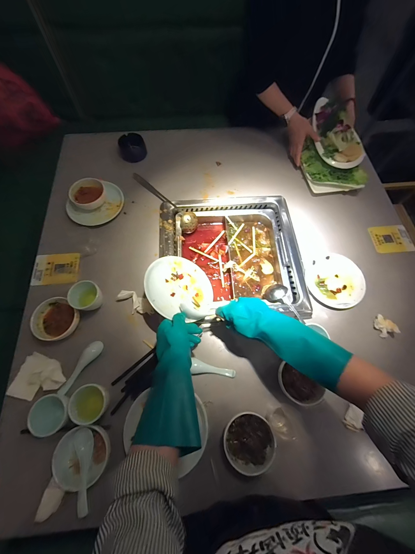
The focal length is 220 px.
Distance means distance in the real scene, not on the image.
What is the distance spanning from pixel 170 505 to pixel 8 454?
46.0 cm

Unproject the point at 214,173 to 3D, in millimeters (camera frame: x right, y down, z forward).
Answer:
(27, -384, 818)

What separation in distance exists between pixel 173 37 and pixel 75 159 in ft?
3.909

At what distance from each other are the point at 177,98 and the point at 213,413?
1894 mm

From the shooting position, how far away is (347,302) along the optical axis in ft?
2.036

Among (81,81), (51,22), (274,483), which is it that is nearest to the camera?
(274,483)

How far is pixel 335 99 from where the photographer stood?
2.611 ft

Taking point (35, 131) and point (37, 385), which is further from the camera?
point (35, 131)

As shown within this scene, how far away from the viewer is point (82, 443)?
1.569 ft

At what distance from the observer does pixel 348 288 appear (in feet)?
2.103

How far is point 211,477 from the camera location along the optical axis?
1.547 ft

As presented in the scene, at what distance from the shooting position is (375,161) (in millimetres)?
1817

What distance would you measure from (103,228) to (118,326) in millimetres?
331

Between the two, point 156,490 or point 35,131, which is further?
point 35,131

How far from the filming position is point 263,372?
552 mm

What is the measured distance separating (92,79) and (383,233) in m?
1.800

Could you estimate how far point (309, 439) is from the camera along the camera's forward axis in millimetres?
516

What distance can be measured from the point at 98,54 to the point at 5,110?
625 mm

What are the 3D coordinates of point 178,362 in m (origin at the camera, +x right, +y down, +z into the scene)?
(-0.053, 0.159, 0.405)

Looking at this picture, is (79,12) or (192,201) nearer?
(192,201)

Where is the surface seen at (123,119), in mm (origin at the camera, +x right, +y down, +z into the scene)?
(-594, -1115, 1554)

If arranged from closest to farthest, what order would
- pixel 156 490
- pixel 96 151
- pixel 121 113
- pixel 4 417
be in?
pixel 156 490
pixel 4 417
pixel 96 151
pixel 121 113

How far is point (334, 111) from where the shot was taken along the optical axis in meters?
0.762
